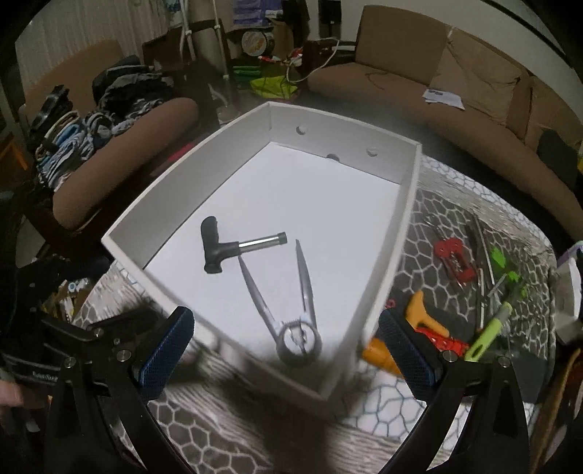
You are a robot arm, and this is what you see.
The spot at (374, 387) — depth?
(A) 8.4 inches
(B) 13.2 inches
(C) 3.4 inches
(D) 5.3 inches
(A) 8.4 inches
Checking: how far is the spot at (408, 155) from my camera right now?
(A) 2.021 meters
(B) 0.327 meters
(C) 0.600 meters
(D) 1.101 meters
(B) 0.327 meters
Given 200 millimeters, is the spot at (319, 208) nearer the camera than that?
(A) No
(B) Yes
(A) No
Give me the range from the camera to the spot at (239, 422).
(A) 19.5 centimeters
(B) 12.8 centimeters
(A) 19.5 centimeters
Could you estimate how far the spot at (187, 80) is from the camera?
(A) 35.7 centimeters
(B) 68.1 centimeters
(B) 68.1 centimeters
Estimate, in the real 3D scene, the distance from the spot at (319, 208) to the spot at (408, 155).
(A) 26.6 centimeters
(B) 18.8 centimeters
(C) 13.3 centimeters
(B) 18.8 centimeters
